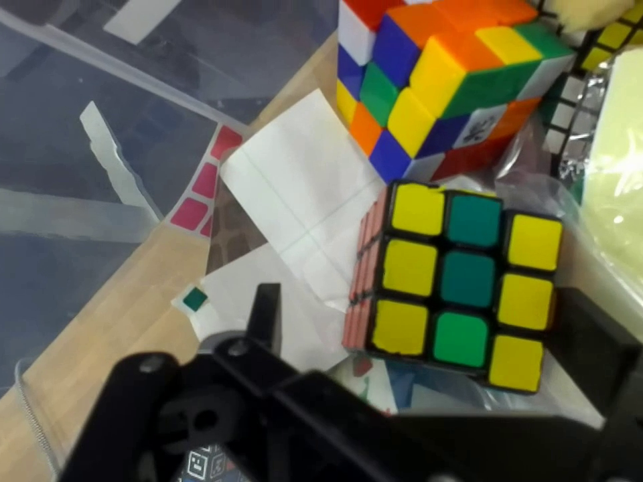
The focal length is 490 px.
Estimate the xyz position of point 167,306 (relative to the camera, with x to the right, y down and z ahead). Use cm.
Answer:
(-13.1, 5.6, 42.0)

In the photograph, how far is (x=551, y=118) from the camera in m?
0.180

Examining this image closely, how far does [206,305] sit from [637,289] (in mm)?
146

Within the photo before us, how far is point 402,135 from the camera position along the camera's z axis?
17.1 cm

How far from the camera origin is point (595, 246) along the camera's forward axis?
14.8cm

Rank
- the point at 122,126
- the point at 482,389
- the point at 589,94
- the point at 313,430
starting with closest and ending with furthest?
the point at 313,430
the point at 589,94
the point at 482,389
the point at 122,126

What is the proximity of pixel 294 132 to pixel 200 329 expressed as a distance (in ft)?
0.293

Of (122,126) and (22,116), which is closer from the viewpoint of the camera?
(22,116)

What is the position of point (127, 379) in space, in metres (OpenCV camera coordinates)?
(-0.040, 0.028, 0.101)

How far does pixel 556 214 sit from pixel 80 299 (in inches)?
16.97

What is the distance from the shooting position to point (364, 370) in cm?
20.4

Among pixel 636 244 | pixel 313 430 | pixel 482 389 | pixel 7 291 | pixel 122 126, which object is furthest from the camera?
pixel 7 291

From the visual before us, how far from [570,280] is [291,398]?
0.343ft

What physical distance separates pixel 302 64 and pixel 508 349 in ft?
0.474

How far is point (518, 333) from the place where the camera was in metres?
0.141

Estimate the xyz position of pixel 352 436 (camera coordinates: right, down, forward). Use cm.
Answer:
(0.5, 3.2, 8.1)

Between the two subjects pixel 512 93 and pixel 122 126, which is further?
pixel 122 126

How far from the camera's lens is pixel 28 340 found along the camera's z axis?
48.2 centimetres

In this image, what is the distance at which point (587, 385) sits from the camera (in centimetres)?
13.6

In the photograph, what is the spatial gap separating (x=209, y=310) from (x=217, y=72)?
0.306ft

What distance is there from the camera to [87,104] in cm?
20.0

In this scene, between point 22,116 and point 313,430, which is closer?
point 313,430

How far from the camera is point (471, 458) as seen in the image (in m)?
0.082
